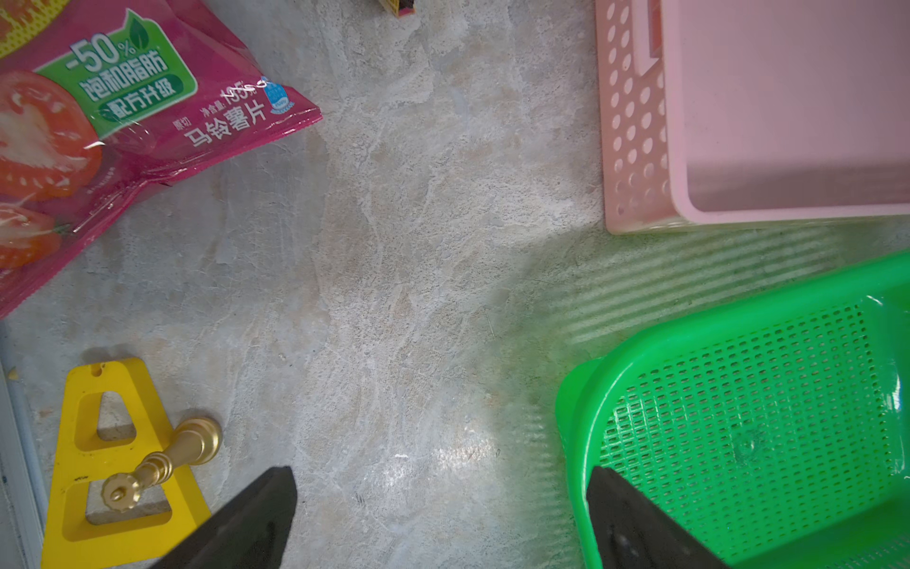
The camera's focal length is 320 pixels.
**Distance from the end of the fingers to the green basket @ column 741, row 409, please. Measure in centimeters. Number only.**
28.8

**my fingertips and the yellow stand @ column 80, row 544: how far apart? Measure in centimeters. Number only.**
27.3

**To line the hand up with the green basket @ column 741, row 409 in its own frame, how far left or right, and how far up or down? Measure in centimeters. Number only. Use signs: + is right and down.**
23.8, 10.3

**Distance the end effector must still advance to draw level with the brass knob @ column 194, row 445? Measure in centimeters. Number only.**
8.0

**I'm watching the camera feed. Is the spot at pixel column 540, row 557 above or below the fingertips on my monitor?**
below

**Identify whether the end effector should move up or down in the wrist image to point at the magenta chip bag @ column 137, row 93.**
up

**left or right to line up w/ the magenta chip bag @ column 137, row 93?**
left

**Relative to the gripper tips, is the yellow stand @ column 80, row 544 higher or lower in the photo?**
lower

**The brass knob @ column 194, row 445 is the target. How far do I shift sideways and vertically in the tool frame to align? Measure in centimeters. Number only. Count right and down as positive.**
-16.1, 8.6

